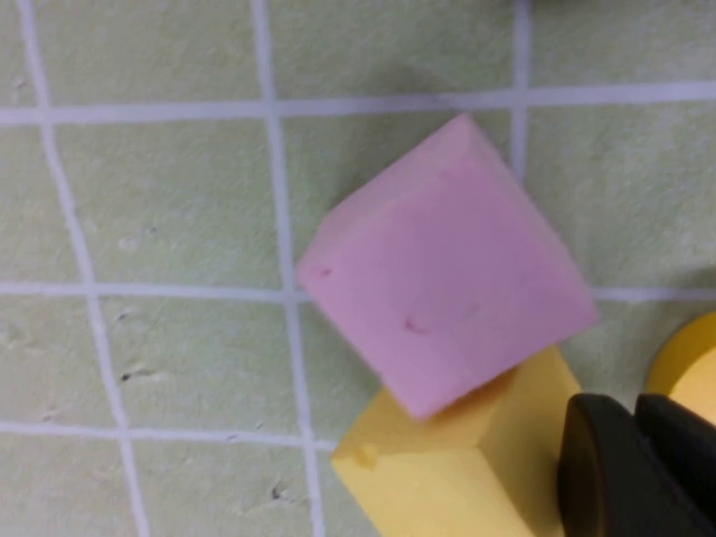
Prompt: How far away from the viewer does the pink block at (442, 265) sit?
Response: Estimated at 105 millimeters.

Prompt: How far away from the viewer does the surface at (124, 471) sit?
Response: Estimated at 189 millimeters.

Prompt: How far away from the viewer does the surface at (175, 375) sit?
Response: Estimated at 177 millimeters.

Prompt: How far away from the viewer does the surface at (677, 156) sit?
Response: Estimated at 129 millimeters.

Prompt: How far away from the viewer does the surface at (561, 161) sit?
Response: Estimated at 133 millimeters.

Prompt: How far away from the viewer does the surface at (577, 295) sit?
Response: Estimated at 103 millimeters.

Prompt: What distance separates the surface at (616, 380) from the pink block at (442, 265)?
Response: Around 65 millimeters, point to point.

